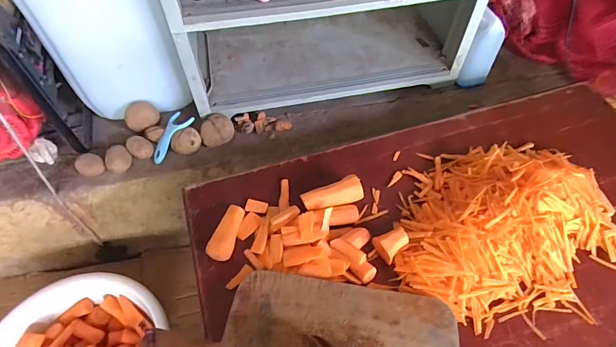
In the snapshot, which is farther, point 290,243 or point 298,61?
point 298,61

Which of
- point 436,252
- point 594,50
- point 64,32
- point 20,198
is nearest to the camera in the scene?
point 436,252

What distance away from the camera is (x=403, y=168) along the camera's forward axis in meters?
0.639

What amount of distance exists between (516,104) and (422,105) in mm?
197

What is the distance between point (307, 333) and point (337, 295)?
0.209 ft

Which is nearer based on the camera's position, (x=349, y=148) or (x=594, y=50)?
(x=349, y=148)

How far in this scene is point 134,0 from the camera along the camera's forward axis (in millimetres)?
645

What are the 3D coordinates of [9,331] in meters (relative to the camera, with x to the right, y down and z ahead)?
(-0.605, 0.320, 0.747)

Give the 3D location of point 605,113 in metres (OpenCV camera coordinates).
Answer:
(0.606, -0.123, 0.728)

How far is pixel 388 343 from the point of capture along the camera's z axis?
455 mm

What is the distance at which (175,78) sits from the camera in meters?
0.780

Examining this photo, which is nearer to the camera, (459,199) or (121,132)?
(459,199)

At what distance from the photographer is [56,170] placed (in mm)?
762

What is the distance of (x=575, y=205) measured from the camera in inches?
22.03

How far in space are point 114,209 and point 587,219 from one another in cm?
89.9

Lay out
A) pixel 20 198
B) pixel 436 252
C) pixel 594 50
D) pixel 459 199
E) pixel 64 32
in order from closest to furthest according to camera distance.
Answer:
pixel 436 252 < pixel 459 199 < pixel 64 32 < pixel 20 198 < pixel 594 50

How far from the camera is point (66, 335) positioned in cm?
79.5

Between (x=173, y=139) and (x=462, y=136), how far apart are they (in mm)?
578

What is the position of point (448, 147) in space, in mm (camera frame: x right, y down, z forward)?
(266, -49, 682)

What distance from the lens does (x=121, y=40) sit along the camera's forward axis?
69.9 cm

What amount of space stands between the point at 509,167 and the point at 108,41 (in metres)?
0.751

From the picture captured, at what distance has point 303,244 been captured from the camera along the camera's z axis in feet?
1.751

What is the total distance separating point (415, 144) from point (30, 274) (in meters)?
0.970
